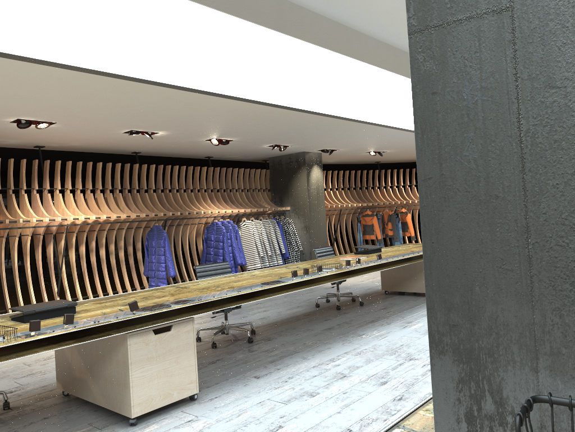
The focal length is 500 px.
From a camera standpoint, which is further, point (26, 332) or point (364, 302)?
point (364, 302)

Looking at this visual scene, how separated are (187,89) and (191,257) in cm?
1481

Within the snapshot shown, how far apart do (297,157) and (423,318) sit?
5.98 m

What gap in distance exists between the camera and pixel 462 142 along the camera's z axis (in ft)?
3.15

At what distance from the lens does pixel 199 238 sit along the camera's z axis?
1050 cm

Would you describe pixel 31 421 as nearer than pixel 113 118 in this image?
Yes

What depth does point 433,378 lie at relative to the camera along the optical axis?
1.01 m

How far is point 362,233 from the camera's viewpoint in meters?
13.7

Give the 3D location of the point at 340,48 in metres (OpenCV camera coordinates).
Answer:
(0.39, -1.19, 3.71)

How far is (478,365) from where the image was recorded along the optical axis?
0.95 metres

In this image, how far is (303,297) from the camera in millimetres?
8222

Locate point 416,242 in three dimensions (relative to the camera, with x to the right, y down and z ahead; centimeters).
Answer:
(519, 139, 1995)

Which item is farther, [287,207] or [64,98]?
[287,207]

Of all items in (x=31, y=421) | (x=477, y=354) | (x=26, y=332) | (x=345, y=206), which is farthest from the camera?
(x=345, y=206)

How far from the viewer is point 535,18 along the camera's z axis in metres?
0.87

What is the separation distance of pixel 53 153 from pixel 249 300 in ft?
24.6

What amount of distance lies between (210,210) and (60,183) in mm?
6899

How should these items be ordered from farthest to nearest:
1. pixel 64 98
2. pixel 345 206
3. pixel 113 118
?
1. pixel 345 206
2. pixel 113 118
3. pixel 64 98

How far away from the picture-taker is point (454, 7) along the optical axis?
96 cm

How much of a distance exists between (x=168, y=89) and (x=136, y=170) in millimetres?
4383

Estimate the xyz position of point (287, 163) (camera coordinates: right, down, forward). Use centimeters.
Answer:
(1, -100, 1153)

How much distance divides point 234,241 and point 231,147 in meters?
1.85

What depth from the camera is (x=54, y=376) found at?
466cm
